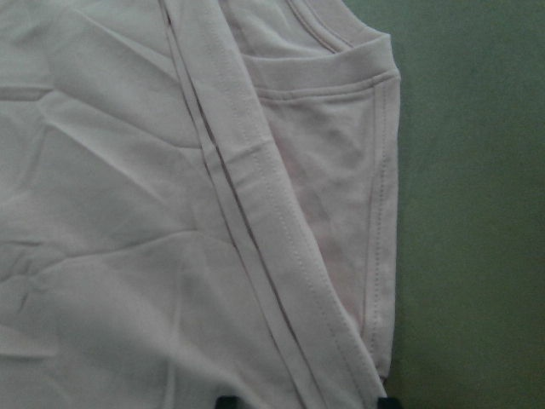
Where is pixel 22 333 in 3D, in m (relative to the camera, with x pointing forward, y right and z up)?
(0.165, -0.105, -0.055)

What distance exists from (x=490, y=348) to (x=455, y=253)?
39 mm

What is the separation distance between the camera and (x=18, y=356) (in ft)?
0.532

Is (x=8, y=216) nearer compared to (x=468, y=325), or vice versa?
(x=468, y=325)

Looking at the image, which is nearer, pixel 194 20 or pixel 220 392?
pixel 220 392

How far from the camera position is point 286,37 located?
0.200 metres

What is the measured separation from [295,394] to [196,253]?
0.228 feet

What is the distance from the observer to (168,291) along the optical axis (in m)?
0.167

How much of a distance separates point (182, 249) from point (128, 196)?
3.6cm

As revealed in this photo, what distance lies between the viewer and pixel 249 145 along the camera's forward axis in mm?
181

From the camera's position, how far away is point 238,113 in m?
0.186

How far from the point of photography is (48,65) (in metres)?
0.202

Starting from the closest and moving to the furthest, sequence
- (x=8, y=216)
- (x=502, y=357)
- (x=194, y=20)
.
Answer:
(x=502, y=357) → (x=8, y=216) → (x=194, y=20)

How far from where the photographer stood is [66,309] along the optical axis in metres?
0.166

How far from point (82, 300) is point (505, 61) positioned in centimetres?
22.4

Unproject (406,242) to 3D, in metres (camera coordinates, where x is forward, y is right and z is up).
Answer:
(0.168, 0.057, -0.017)

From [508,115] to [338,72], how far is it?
0.082 meters

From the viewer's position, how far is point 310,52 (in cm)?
19.7

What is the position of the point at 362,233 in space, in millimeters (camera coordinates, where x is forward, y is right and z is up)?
(170, 38, -13)

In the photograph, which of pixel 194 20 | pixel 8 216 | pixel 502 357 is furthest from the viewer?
pixel 194 20

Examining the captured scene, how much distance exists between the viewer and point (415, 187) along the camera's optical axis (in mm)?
175

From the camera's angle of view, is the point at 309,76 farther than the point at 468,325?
Yes

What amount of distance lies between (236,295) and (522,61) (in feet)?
0.576
